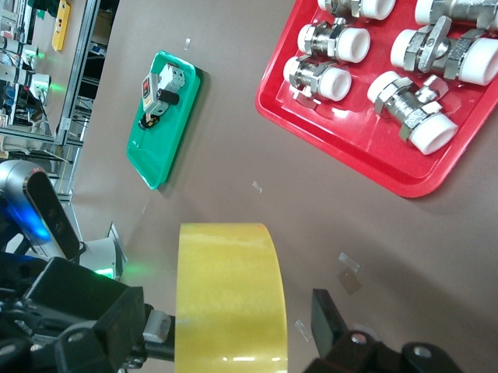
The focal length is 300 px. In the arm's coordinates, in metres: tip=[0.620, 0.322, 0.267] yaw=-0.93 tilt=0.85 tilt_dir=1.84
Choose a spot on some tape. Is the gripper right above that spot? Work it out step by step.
Tape: at (229, 287)
Spot straight below the gripper: (231, 297)
Gap right in the image ≈ 0.010 m
Gap up in the image ≈ 0.006 m
Image right, in the arm's axes = (cos(yaw), sin(yaw)) = (cos(-0.93), sin(-0.93)) = (0.598, -0.802)
Image up, in the arm's axes = (-sin(yaw), cos(yaw)) = (0.802, 0.598)
Move = gap right × image right + gap up × image up = 0.010 × (0.598, -0.802) + 0.006 × (0.802, 0.598) = (0.011, -0.004) m
Goal = tip + move = (0.620, 0.322) + (0.011, -0.004) = (0.631, 0.318) m
Length of the move = √(0.011² + (-0.004)²) = 0.012 m
Lined up (within 0.02 m)? 0.012 < 0.02, so yes
